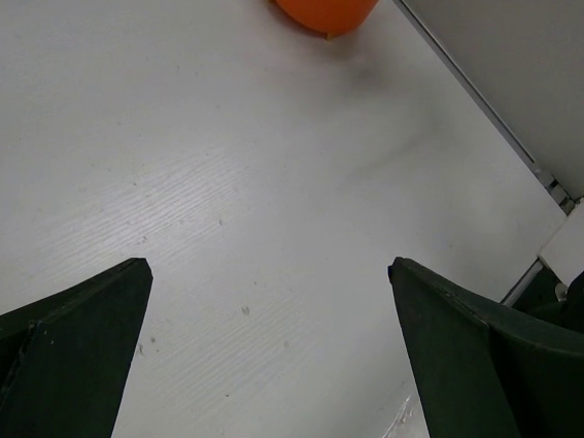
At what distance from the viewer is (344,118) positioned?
480 millimetres

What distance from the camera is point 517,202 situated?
541 millimetres

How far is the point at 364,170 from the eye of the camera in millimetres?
459

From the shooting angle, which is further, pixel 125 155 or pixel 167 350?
pixel 125 155

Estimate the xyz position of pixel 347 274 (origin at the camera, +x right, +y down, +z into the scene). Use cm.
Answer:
(5.5, 5.5, 39.8)

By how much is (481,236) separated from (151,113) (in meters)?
0.40

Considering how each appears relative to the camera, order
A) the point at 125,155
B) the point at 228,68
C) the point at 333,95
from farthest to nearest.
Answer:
the point at 333,95 → the point at 228,68 → the point at 125,155

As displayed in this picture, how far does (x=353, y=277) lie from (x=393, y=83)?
0.29 m

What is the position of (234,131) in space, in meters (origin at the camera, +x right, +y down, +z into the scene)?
(-0.059, -0.090, 0.413)

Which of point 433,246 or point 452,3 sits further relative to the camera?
point 452,3

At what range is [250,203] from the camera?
0.39m

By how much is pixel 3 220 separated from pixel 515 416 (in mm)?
349

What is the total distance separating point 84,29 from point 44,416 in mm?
415

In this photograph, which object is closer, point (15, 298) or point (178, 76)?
point (15, 298)

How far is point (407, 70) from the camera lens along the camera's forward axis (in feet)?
1.85

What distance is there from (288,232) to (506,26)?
480 mm

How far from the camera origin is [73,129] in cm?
35.0

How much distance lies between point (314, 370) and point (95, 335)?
27.1 cm

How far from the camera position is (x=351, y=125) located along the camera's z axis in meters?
0.48

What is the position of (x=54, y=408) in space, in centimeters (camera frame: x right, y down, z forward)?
(-5.3, 4.2, 8.8)

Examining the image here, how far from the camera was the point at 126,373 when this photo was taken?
12.7 centimetres

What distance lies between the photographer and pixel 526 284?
485 mm

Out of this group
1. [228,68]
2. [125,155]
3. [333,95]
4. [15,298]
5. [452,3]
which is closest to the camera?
[15,298]
